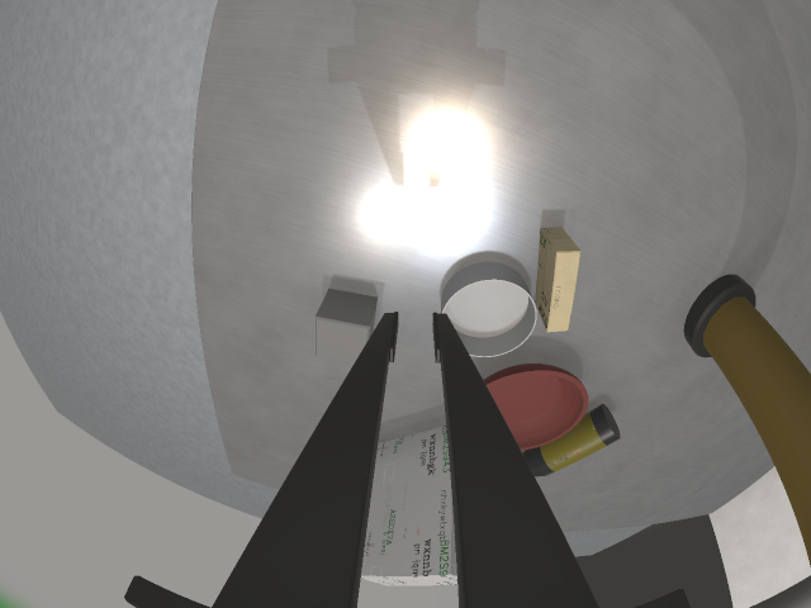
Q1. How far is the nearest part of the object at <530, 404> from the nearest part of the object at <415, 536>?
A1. 2.1 cm

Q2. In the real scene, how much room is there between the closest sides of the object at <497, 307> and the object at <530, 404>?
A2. 1.9 cm

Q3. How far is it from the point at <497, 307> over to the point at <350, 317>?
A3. 11.1 cm

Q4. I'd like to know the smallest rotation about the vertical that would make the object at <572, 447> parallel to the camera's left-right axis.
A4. 49°

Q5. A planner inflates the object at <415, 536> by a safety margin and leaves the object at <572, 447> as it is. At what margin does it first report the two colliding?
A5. 4.3 cm

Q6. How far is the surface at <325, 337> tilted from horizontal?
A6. 0°

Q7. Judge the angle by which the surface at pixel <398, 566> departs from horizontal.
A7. 90°

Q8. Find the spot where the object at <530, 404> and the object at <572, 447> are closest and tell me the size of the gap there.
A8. 1.8 cm

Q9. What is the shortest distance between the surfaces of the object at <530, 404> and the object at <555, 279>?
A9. 4.4 cm

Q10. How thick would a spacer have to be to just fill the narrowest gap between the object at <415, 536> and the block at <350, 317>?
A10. 14.3 cm

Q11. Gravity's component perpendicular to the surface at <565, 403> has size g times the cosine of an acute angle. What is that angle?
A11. 46°

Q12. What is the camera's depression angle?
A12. 55°

